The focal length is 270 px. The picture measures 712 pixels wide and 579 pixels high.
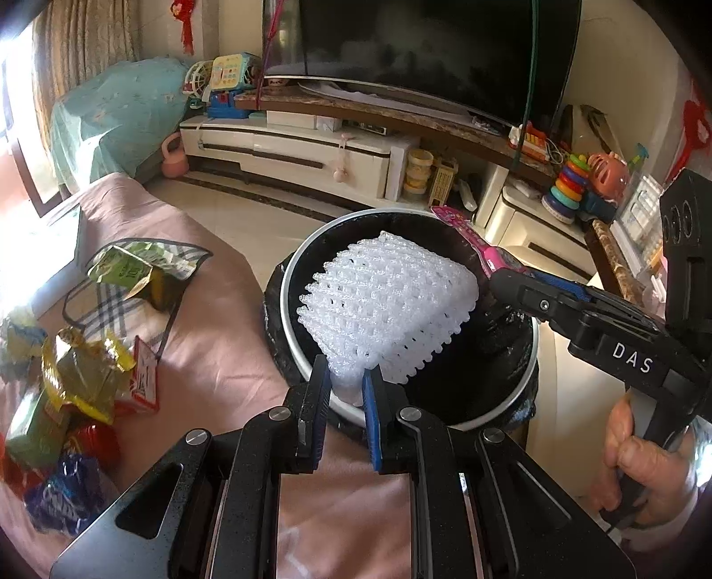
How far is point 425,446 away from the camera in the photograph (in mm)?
62

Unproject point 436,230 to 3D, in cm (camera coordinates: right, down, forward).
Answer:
(9.2, -6.1, 25.4)

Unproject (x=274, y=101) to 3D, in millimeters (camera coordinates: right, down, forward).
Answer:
(-263, -738, 852)

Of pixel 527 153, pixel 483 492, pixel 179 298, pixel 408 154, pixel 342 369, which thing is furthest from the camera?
pixel 408 154

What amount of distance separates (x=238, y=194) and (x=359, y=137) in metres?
0.62

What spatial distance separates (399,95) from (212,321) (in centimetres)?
104.4

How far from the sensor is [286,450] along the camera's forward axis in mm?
67

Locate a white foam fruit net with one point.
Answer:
(387, 307)

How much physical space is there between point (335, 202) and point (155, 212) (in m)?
0.88

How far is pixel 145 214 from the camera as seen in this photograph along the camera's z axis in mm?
284

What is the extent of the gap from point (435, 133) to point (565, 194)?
46.7 cm

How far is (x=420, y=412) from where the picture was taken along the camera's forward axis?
0.252 ft

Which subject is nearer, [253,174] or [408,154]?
[408,154]

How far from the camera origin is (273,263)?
91.5 centimetres

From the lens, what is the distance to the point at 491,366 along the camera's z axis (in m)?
0.20

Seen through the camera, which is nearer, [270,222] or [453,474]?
[453,474]

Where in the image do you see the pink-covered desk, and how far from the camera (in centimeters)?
(223,356), 17.1 centimeters

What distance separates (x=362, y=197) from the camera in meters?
0.99

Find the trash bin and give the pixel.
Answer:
[307, 365]

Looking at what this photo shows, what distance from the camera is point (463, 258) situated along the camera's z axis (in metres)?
0.26
